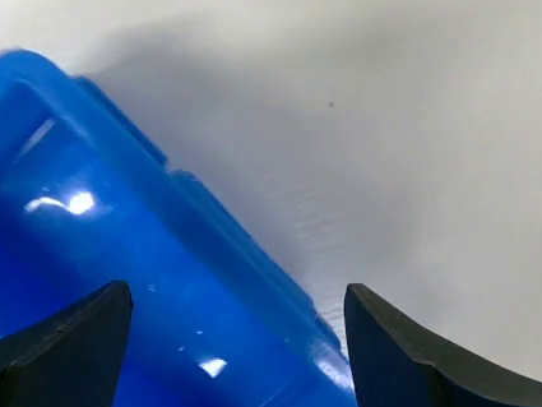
1. is pixel (448, 156) closer than 200 mm to the camera
A: Yes
B: No
B: No
2. Between pixel (165, 4) and pixel (356, 212), which is at greater depth?
A: pixel (165, 4)
B: pixel (356, 212)
B: pixel (356, 212)
3. What's the distance between pixel (165, 4) and pixel (425, 161)?
A: 467 mm
B: 259 mm
C: 144 mm
C: 144 mm
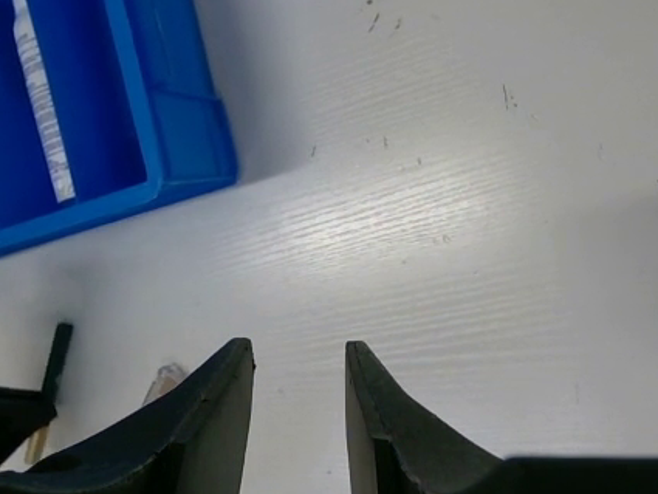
4. is pixel (551, 220) closer than 180 mm to the camera
A: No
B: Yes
A: No
5. Between pixel (634, 321) and pixel (432, 319), which is at greater depth?
A: pixel (634, 321)
B: pixel (432, 319)
B: pixel (432, 319)
6. What's the distance between pixel (551, 220) and pixel (330, 84)?
A: 148 mm
B: 103 mm
A: 148 mm
